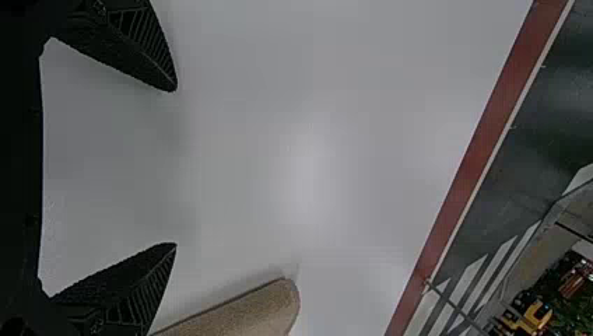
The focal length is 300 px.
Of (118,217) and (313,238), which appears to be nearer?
(118,217)

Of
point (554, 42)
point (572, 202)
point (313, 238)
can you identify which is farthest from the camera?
point (572, 202)

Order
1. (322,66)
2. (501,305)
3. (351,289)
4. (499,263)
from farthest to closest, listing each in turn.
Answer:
(501,305) → (499,263) → (351,289) → (322,66)

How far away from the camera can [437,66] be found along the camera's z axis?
320 mm

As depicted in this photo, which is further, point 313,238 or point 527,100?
point 527,100

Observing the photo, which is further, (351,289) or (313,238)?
(351,289)

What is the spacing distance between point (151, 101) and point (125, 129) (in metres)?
0.024

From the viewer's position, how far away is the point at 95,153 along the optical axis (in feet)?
0.603

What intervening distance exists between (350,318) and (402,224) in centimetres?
20.1

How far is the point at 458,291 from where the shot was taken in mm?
4311

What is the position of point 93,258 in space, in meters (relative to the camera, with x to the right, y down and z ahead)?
(-0.145, 0.065, 0.214)

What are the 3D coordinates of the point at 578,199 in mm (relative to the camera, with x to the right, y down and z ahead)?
(5655, 657, 6026)

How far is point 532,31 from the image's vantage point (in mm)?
2040

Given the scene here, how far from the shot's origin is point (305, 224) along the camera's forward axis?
0.329 metres

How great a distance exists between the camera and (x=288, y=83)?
0.763ft

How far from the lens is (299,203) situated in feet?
1.009

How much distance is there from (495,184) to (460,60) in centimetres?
330.6

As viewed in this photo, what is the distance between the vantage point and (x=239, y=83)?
212 mm

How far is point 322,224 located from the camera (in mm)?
346

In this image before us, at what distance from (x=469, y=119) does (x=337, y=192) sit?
0.732ft

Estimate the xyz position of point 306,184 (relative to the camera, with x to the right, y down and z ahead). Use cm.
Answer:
(1.0, 1.7, 29.9)

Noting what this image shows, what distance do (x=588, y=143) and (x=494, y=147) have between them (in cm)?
308.4

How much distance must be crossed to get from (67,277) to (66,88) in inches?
5.32
